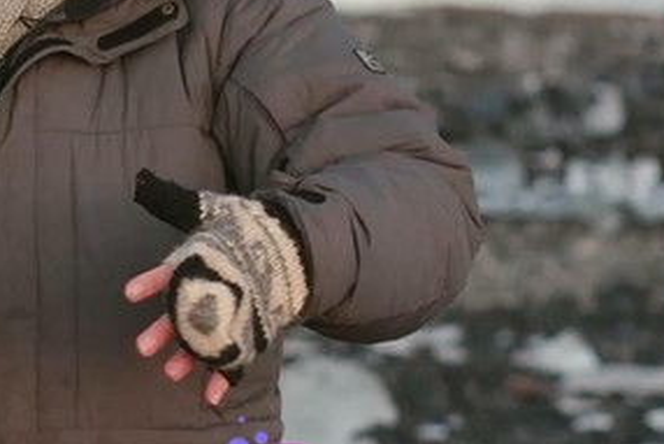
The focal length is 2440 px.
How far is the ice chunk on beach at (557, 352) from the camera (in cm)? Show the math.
Endpoints: (517, 363), (593, 348)
Actual span ≈ 31.9 cm
Span in pixels = √((593 − 517)² + (363 − 348)²) = 77 px
Depth = focal length × actual span / span in pixels = 2440 × 31.9 / 77 = 1010.9 cm
